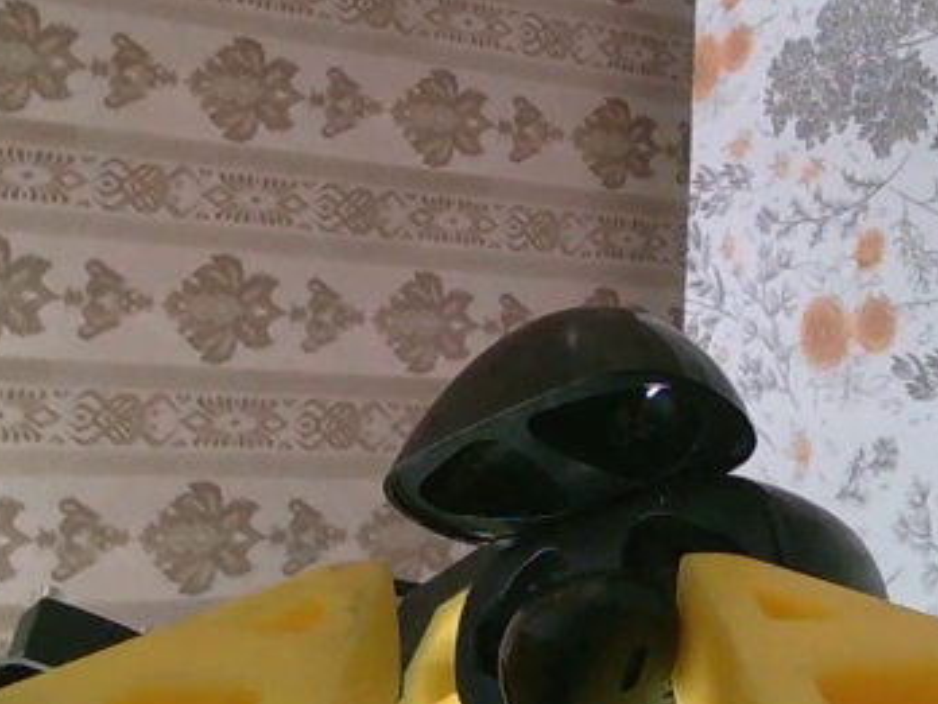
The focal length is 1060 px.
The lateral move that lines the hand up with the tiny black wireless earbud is 0.2 inches to the right.
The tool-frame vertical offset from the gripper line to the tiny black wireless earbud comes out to 0.3 inches down.
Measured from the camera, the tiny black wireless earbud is 3.8 inches away.
